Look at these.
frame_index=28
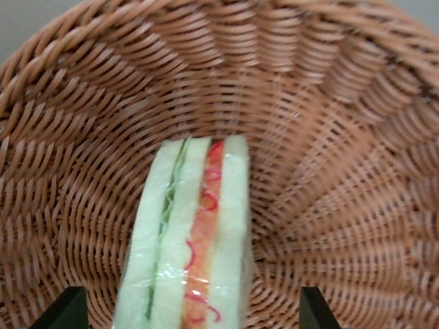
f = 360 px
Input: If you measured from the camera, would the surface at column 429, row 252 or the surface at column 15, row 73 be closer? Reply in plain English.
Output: the surface at column 15, row 73
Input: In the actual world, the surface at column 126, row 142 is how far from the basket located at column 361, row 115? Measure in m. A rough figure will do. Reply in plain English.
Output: It's about 0.13 m.
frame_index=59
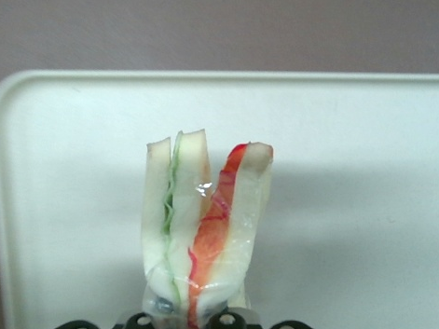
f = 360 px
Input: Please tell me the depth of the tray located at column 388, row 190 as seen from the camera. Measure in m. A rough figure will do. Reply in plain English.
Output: It's 0.27 m away.
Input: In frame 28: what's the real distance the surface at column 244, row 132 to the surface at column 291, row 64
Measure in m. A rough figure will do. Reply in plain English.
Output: Close to 0.04 m.
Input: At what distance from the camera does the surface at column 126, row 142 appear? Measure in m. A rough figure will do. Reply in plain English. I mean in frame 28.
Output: Roughly 0.21 m.
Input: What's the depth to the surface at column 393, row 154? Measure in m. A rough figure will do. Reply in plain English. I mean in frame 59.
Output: Roughly 0.27 m from the viewpoint.
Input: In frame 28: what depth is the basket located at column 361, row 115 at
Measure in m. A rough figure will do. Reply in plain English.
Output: That's 0.19 m.
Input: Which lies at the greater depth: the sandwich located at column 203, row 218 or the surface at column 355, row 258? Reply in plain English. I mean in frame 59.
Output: The surface at column 355, row 258 is farther.
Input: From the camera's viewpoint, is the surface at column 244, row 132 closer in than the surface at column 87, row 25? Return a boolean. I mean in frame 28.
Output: false
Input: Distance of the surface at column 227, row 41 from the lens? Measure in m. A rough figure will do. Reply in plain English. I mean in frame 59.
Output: I'd estimate 0.25 m.
